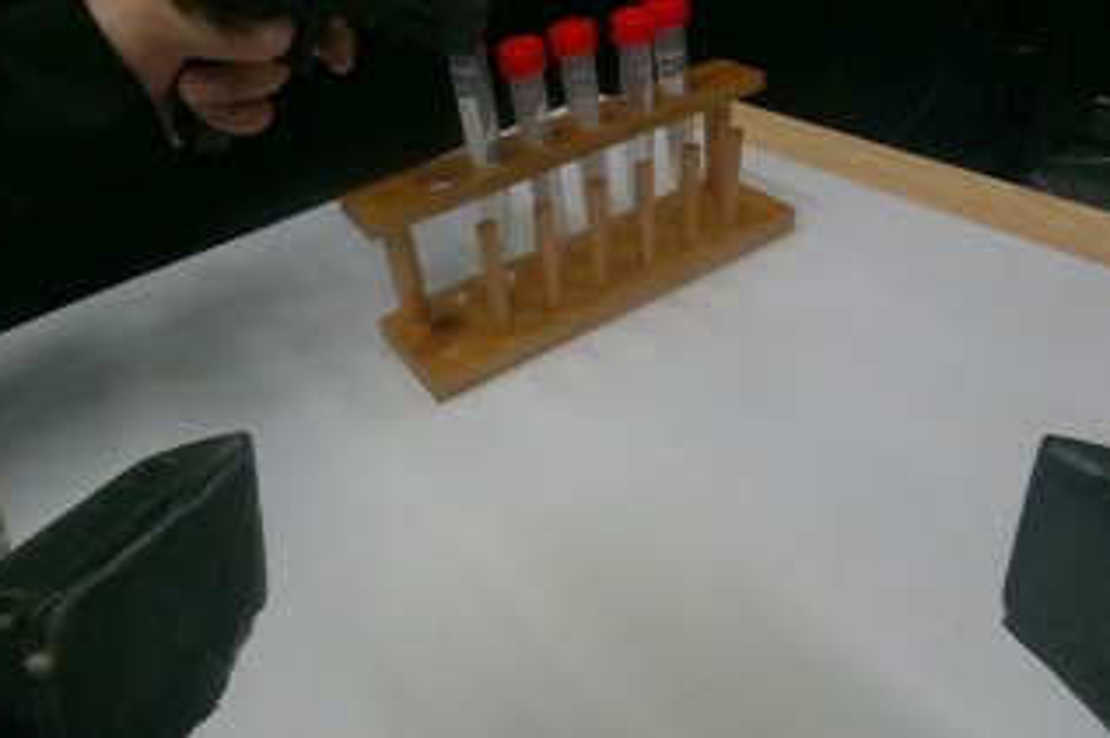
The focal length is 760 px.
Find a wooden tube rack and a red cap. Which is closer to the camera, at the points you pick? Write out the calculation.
Wooden tube rack: pixel (467, 330), depth ≈ 38.5 cm
Red cap: pixel (523, 50), depth ≈ 33.7 cm
Compare the depths: 33.7 < 38.5
Closer: red cap
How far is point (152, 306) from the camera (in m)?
0.463
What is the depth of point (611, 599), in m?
0.278
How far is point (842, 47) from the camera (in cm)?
139.4
